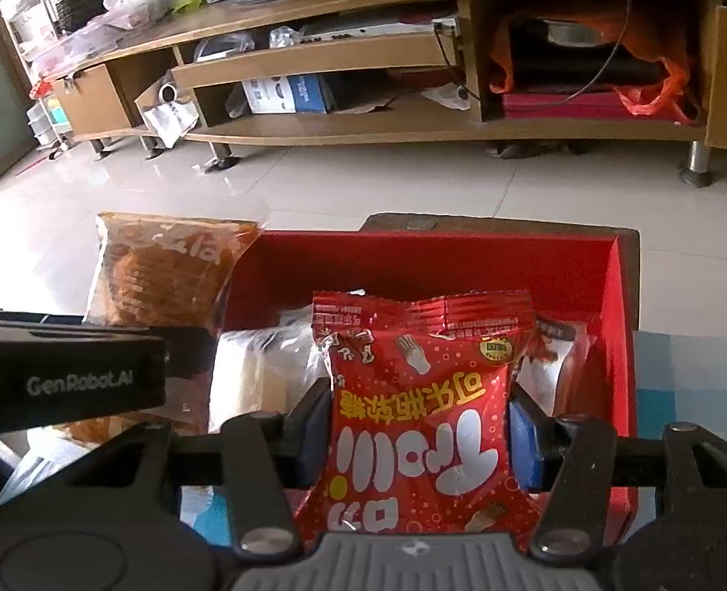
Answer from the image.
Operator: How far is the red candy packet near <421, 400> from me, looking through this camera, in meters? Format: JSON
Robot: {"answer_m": 0.134}
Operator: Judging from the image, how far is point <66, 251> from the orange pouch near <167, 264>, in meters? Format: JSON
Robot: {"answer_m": 1.283}
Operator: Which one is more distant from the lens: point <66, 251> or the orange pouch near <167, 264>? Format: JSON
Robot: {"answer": "point <66, 251>"}
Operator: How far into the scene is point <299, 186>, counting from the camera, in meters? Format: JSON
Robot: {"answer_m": 1.091}
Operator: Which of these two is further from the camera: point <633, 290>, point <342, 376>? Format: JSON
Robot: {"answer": "point <633, 290>"}
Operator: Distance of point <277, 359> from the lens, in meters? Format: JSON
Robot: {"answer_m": 0.301}
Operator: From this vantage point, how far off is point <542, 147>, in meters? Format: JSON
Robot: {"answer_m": 0.937}
